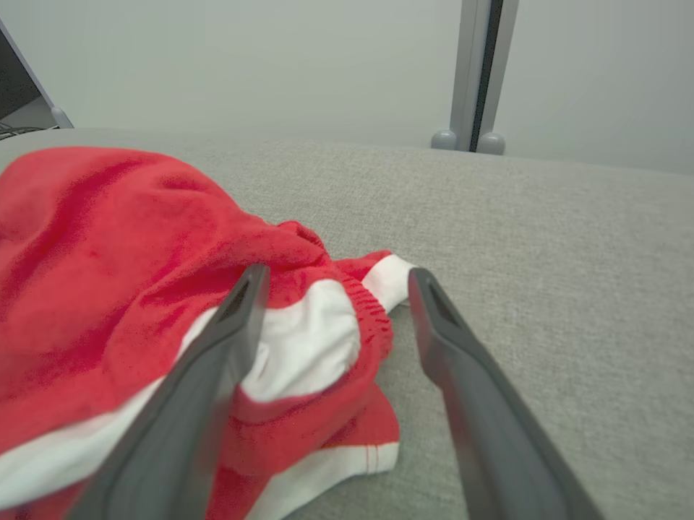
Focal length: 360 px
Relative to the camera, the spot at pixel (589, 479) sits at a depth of 119 millimetres.
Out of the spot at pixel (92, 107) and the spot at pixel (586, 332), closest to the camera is the spot at pixel (586, 332).
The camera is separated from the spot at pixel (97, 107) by 831 millimetres.
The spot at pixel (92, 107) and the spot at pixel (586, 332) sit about 1078 millimetres from each other.
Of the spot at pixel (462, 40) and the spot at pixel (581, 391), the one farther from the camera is the spot at pixel (462, 40).
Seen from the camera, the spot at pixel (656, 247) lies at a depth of 193 millimetres.
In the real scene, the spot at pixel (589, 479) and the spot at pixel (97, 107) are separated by 1084 millimetres, point to point.
